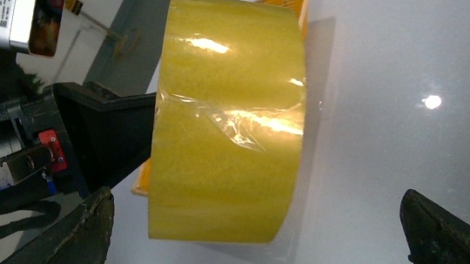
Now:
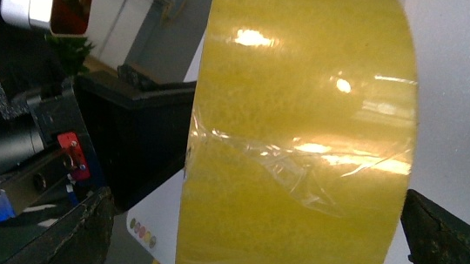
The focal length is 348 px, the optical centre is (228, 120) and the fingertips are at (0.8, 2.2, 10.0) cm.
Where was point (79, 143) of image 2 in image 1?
[58, 139]
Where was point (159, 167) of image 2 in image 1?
[126, 159]
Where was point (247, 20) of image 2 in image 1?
[192, 26]
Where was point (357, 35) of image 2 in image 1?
[265, 34]
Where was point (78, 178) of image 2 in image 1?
[56, 169]
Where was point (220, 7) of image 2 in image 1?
[173, 18]
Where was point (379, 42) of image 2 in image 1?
[280, 38]
